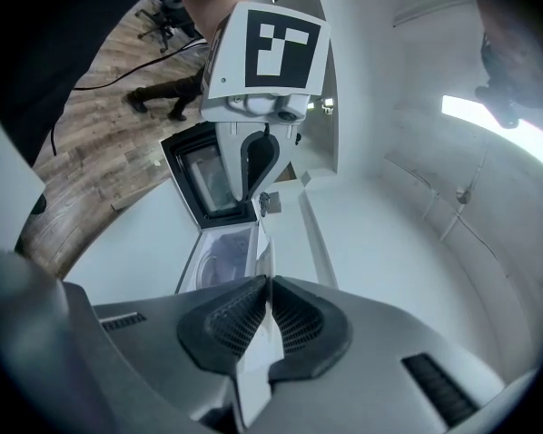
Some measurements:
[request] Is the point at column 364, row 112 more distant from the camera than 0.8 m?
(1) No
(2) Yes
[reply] 2
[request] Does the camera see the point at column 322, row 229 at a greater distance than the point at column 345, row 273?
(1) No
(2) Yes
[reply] 2
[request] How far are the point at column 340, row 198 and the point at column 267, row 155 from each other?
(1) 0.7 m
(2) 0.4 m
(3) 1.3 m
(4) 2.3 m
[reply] 4
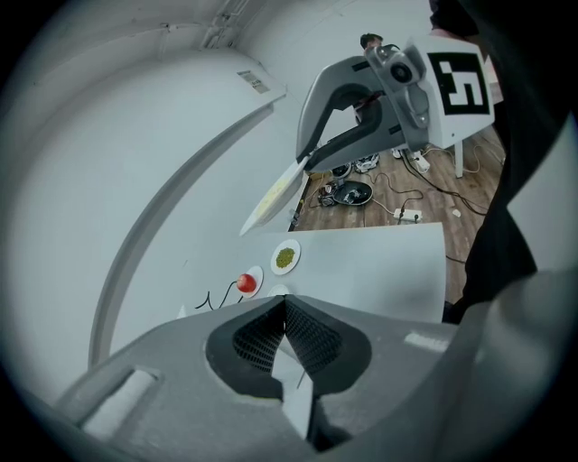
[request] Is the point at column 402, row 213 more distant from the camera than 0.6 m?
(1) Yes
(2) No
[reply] 1
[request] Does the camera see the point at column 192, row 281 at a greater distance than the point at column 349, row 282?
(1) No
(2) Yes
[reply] 2
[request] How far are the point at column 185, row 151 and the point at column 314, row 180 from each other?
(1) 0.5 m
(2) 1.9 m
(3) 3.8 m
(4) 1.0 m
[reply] 2
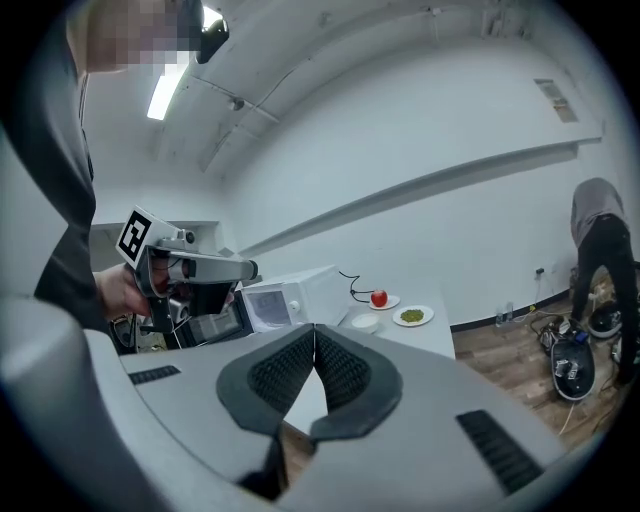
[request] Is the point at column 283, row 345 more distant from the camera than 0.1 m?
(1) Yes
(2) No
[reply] 2
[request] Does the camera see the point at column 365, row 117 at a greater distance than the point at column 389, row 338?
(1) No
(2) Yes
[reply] 2
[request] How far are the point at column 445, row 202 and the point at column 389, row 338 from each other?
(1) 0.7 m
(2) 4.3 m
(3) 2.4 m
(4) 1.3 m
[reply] 4
